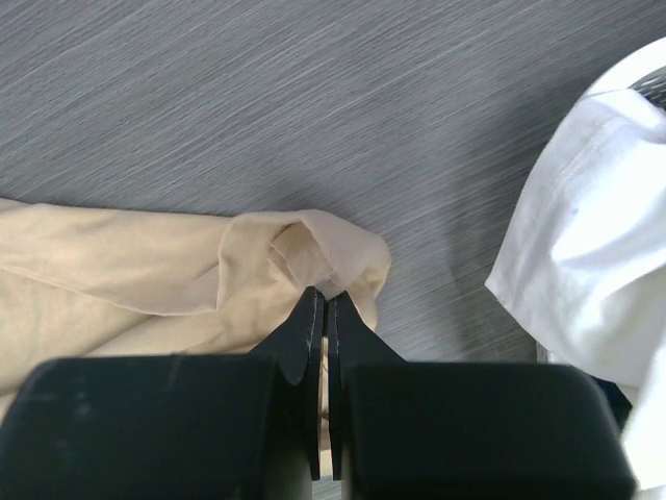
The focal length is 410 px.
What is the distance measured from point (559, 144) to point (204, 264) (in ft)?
0.791

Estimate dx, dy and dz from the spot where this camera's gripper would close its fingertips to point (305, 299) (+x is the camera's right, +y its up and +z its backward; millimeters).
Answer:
(-6, 2, 20)

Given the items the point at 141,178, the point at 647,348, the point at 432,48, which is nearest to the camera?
the point at 647,348

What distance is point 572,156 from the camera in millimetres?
177

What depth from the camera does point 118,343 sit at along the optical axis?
1.033 ft

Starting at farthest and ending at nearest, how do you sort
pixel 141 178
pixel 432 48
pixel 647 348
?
pixel 141 178 → pixel 432 48 → pixel 647 348

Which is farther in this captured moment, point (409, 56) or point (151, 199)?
point (151, 199)

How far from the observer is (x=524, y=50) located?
264mm

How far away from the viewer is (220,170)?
29.0 cm

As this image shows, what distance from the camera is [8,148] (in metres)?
0.302

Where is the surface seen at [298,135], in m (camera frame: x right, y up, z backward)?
(-0.025, 0.079, -0.283)

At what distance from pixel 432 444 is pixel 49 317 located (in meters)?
0.375

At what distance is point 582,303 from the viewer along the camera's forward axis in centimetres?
17.1

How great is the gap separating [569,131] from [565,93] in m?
0.110

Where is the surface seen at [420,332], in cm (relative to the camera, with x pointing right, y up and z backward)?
(6.2, -6.0, -29.3)

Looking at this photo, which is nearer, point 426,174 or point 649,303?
point 649,303

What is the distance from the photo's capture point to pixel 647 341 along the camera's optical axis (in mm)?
160

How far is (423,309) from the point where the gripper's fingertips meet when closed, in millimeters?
158

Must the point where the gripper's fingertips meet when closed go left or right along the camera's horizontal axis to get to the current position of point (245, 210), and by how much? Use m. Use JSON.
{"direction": "left", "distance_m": 0.061}

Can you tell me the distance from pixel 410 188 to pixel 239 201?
0.121m

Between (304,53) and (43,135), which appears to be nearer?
(304,53)

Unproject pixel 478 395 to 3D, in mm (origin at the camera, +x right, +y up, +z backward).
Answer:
(12, -12, -33)

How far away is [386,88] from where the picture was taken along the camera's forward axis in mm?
274

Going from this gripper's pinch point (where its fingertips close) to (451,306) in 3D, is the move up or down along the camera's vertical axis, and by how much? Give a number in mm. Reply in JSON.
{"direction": "down", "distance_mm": 23}

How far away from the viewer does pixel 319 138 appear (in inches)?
11.09

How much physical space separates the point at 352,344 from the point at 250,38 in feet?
0.843

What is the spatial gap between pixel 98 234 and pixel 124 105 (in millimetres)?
96
